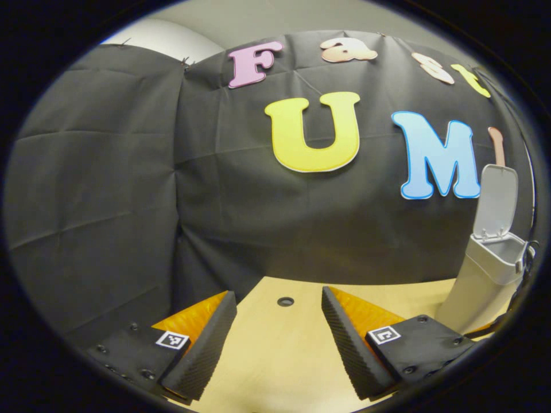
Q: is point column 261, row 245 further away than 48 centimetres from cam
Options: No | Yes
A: Yes
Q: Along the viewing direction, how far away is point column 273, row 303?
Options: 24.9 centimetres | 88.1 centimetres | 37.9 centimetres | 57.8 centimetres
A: 57.8 centimetres
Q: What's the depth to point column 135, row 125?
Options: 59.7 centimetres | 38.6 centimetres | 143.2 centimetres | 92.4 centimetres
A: 59.7 centimetres
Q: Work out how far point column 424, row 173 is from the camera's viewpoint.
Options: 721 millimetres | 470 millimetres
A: 470 millimetres
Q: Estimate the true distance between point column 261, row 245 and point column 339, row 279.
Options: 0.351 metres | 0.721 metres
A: 0.351 metres
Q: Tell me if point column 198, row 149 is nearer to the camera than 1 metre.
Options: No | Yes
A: Yes
